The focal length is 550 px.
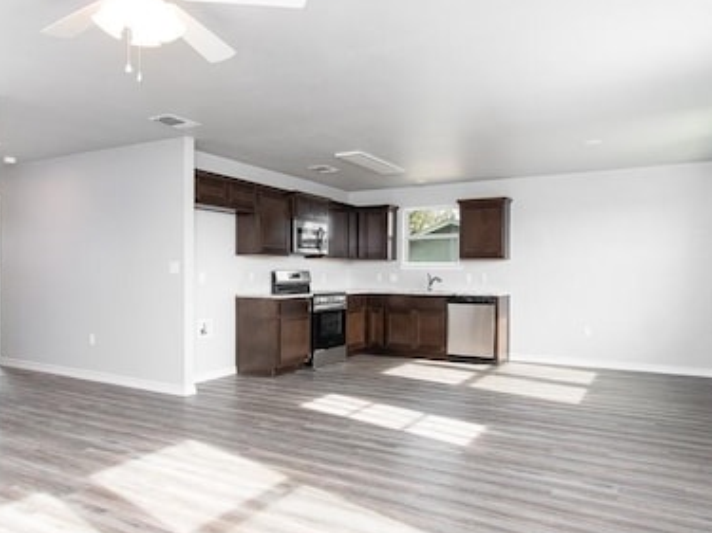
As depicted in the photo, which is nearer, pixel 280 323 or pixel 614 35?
pixel 614 35

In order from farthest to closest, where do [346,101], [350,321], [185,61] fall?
[350,321] → [346,101] → [185,61]

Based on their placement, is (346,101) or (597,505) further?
(346,101)

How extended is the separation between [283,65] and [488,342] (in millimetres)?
4883

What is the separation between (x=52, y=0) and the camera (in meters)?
2.72

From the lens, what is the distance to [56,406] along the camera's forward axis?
4.77 m

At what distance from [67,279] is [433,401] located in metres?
4.37

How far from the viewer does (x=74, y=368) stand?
616 cm

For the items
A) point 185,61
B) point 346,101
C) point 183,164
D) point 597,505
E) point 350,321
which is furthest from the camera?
point 350,321

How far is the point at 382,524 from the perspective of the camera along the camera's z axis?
259 cm

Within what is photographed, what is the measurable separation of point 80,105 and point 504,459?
415 cm

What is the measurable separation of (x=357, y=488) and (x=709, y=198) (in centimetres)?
582

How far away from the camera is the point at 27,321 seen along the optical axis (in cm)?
660

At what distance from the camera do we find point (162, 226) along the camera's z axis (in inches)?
217

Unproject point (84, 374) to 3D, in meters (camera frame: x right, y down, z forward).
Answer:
(-3.07, 1.23, 6.06)

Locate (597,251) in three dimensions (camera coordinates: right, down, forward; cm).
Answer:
(311, -19, 716)

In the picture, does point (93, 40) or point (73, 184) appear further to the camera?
point (73, 184)

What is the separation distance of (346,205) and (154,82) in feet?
15.4

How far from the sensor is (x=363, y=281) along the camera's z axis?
29.1 feet

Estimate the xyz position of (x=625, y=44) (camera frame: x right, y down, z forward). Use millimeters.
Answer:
(1565, -1288, 3269)

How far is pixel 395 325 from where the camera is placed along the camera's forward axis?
7988mm

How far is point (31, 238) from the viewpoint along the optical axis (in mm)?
6587

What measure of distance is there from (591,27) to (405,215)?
5.63 meters
